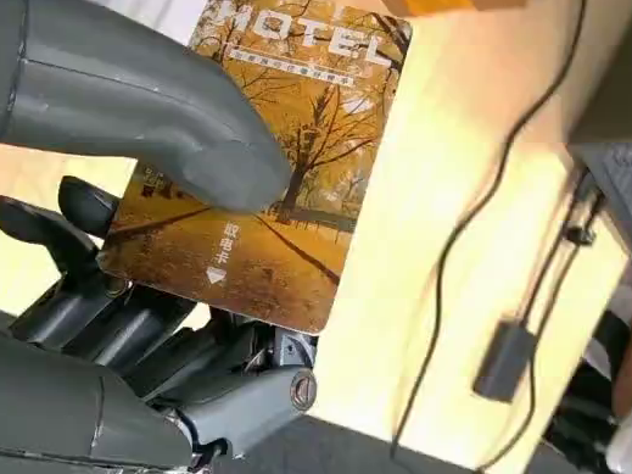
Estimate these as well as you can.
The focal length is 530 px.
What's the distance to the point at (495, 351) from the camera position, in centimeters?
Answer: approx. 52.2 centimeters
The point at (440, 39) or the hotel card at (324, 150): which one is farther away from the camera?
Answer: the point at (440, 39)
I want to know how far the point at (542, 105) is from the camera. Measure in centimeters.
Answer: approx. 48.0 centimeters
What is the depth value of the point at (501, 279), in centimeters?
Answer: approx. 50.8 centimeters
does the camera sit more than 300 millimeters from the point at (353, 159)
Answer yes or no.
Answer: no
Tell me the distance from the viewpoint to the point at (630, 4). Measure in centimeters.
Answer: approx. 53.9 centimeters
